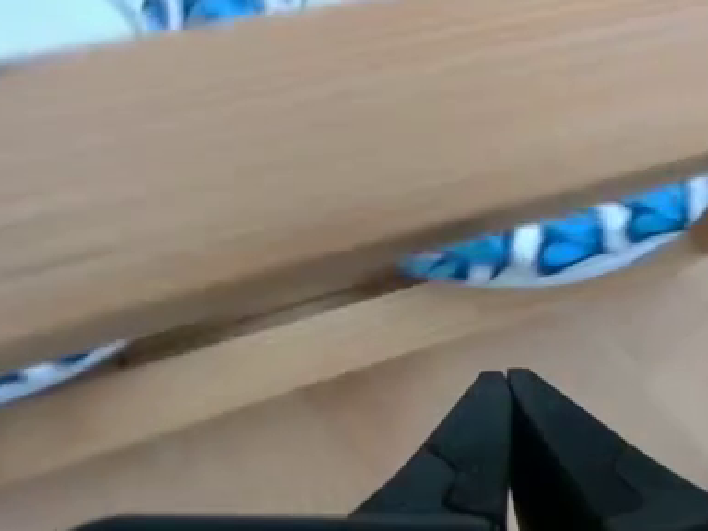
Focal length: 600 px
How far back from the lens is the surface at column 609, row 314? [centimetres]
21.6 centimetres
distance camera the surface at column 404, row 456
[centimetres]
20.0 centimetres
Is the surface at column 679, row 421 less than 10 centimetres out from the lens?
no
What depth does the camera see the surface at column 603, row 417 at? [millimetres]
206 millimetres
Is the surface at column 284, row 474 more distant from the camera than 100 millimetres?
yes
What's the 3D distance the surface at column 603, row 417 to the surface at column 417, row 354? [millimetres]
73 millimetres
